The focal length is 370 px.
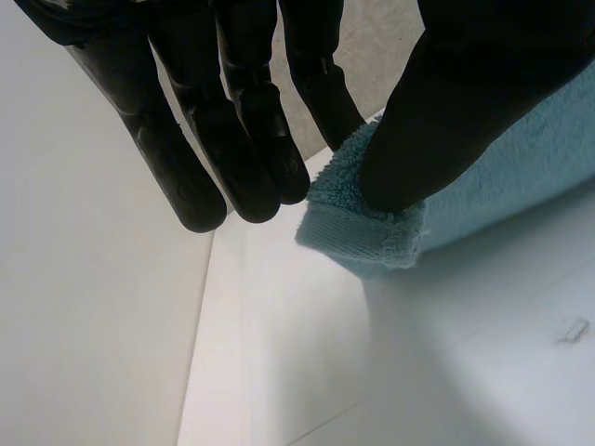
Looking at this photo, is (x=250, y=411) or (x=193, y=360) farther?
(x=193, y=360)

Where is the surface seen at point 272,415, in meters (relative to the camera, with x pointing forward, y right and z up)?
(0.237, -0.017, -0.124)

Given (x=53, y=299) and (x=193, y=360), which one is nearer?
(x=53, y=299)

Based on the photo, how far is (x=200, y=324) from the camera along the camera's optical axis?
41.8 centimetres

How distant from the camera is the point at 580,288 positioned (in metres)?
0.174

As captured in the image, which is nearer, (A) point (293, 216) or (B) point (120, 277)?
(B) point (120, 277)

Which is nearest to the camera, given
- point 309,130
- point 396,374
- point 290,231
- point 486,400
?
point 486,400

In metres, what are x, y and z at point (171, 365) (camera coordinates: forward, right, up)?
(0.338, -0.118, -0.130)

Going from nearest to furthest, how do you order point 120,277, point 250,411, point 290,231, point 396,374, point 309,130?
1. point 396,374
2. point 250,411
3. point 120,277
4. point 290,231
5. point 309,130

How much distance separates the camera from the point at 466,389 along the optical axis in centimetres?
17.1

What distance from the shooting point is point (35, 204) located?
31.1cm

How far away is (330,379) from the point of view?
229mm

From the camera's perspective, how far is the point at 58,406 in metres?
0.224

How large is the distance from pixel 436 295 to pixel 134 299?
0.276 m

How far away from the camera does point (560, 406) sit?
0.470ft

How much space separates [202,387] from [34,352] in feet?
0.442

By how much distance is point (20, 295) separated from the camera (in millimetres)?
247

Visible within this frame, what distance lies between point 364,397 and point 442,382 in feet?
0.146

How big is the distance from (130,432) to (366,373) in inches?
6.84

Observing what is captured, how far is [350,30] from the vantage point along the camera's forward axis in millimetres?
635

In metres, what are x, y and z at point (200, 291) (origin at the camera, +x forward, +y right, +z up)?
(0.484, -0.130, -0.087)

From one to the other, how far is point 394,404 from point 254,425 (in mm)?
103

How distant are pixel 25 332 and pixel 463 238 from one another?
296 millimetres
